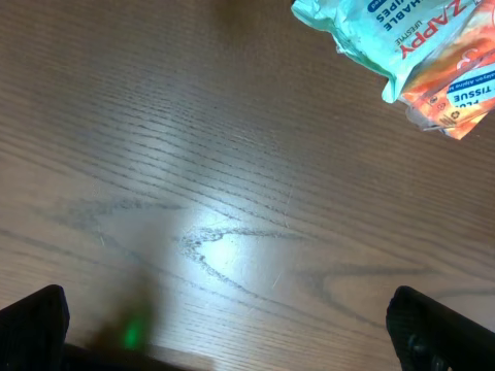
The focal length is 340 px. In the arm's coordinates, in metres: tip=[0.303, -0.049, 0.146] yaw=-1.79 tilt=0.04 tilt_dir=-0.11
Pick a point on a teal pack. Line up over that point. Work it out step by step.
Teal pack: pixel (387, 31)
Spot straight below the gripper: (227, 143)
Error right in the picture: about 0.082 m
Error up in the picture: about 0.074 m
Picture right, in the arm's axes = (cos(yaw), sin(yaw)) = (cos(-1.79), sin(-1.79)) = (-0.217, -0.976)
Picture up, in the arm's axes = (-sin(yaw), cos(yaw)) = (0.976, -0.217)
Move = error right * picture right + error up * picture up = 0.082 * (-0.217, -0.976) + 0.074 * (0.976, -0.217) = (0.054, -0.096) m
Target = tip + move = (0.303, -0.049) + (0.054, -0.096) = (0.357, -0.145) m
Length of the move = sqrt(0.054^2 + (-0.096)^2) = 0.110 m
Lined up already (within 0.02 m)? 0.110 >= 0.02, so no
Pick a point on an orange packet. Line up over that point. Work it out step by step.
Orange packet: pixel (479, 70)
Spot straight below the gripper: (227, 143)
Error right in the picture: about 0.139 m
Error up in the picture: about 0.055 m
Picture right, in the arm's axes = (cos(yaw), sin(yaw)) = (cos(-1.79), sin(-1.79)) = (-0.217, -0.976)
Picture up, in the arm's axes = (-sin(yaw), cos(yaw)) = (0.976, -0.217)
Move = error right * picture right + error up * picture up = 0.139 * (-0.217, -0.976) + 0.055 * (0.976, -0.217) = (0.024, -0.148) m
Target = tip + move = (0.303, -0.049) + (0.024, -0.148) = (0.327, -0.197) m
Length of the move = sqrt(0.024^2 + (-0.148)^2) = 0.150 m
Lined up already (within 0.02 m)? 0.150 >= 0.02, so no
